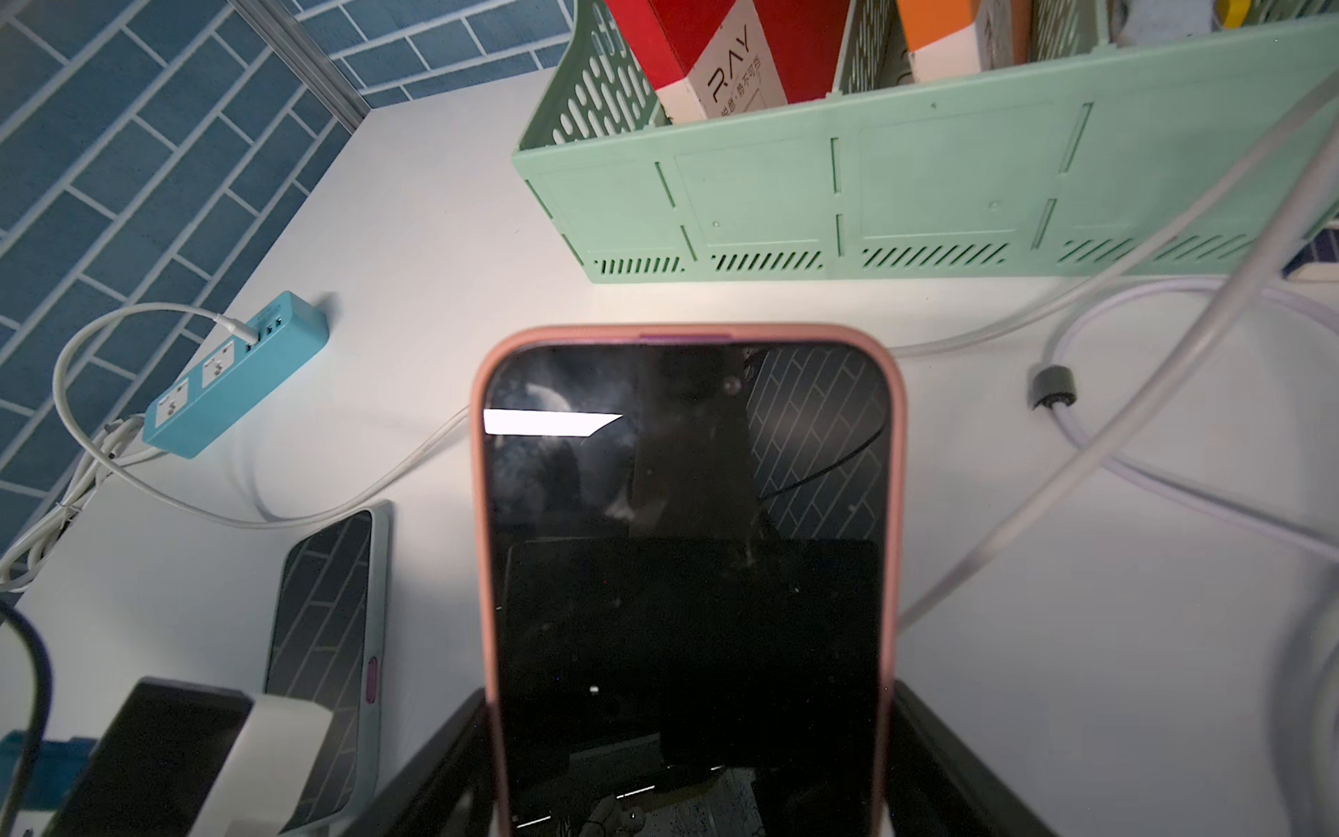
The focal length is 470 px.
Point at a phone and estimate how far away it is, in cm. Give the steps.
Position in the image: (690, 457)
Edges: (480, 581), (896, 581)
Span in the image = 896 − 480 = 416 px
Physical span ≈ 7.4 cm
Distance = focal length × physical span ÷ span in the image = 470 × 7.4 ÷ 416 = 8.4 cm
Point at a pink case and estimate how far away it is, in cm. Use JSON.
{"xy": [788, 333], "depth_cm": 7.9}
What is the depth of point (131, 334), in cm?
49.1
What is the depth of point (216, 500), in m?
0.367
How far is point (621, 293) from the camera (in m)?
0.306
